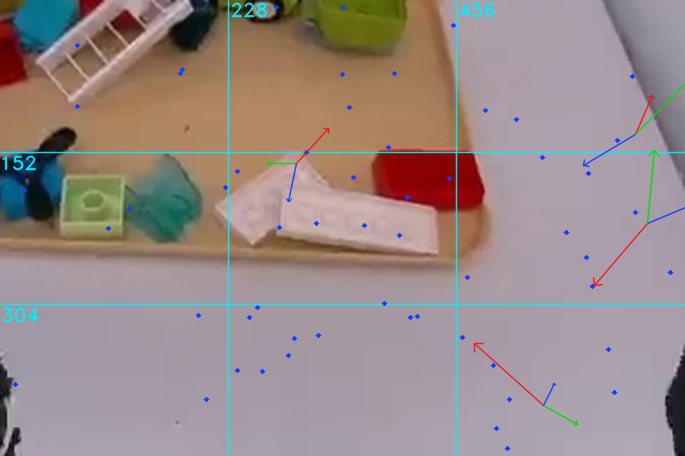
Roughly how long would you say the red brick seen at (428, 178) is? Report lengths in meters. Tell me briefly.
0.068 m, roughly.

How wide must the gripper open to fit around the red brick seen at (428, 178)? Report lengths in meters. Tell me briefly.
Around 0.035 m across.

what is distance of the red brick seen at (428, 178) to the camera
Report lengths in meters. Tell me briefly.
0.436 m or so.

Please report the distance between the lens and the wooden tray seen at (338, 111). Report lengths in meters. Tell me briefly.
0.483 m, roughly.

